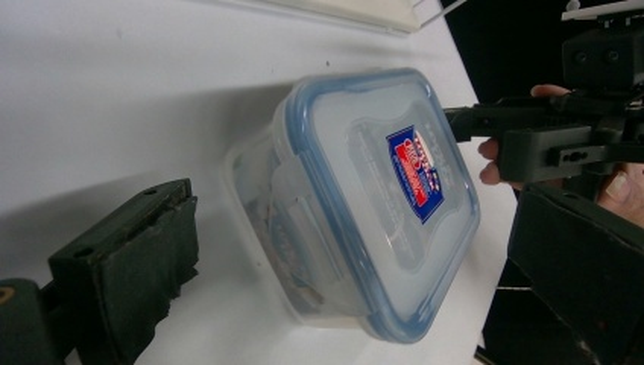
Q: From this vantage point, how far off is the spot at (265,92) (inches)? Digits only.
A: 6.2
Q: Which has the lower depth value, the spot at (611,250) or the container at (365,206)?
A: spot at (611,250)
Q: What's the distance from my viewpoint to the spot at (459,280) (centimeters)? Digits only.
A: 25.9
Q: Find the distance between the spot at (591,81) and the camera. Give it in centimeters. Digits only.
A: 20.9
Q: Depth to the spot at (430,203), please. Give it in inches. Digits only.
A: 5.4
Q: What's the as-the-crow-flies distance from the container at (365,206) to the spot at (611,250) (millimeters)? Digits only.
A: 59
